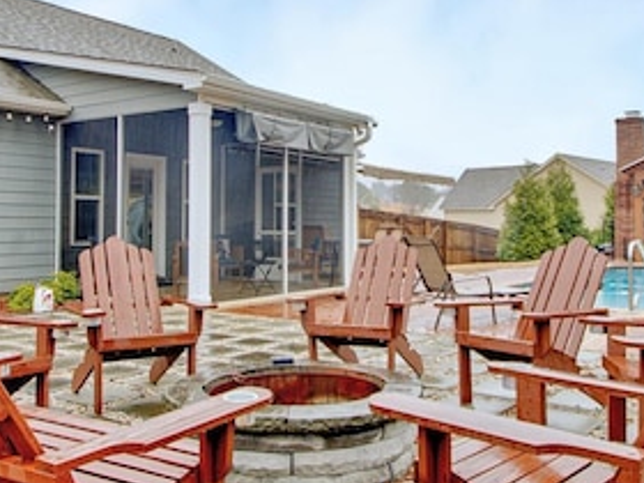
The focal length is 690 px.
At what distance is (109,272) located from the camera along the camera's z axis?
430 cm

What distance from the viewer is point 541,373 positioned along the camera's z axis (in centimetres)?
216

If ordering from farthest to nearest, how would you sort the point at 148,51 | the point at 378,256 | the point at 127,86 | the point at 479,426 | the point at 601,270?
1. the point at 148,51
2. the point at 127,86
3. the point at 378,256
4. the point at 601,270
5. the point at 479,426

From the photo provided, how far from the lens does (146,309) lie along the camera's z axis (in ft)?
14.3

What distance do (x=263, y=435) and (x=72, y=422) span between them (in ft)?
2.90

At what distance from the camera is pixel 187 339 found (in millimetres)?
4166

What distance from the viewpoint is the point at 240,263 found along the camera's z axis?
10.6m

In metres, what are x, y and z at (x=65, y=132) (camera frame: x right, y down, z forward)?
(-3.63, -1.56, 9.72)

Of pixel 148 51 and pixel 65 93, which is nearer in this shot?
pixel 65 93

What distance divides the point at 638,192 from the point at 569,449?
18.3 meters

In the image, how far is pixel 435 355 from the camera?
18.2 feet

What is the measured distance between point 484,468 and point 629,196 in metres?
18.7

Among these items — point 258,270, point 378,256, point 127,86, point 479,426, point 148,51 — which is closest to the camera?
point 479,426

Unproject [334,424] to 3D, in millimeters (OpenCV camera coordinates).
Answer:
(54, 727, 2780)

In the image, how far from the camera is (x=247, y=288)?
1013 cm

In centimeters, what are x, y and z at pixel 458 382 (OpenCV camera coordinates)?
(85, 87, 427)

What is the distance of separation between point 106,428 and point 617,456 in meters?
1.38

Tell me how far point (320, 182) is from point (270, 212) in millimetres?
1016

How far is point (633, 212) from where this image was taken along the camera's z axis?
17.8 meters

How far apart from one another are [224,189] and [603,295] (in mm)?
6528

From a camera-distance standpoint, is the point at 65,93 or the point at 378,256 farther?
the point at 65,93

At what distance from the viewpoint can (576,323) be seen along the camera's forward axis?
3918 millimetres

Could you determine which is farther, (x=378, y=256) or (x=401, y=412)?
(x=378, y=256)
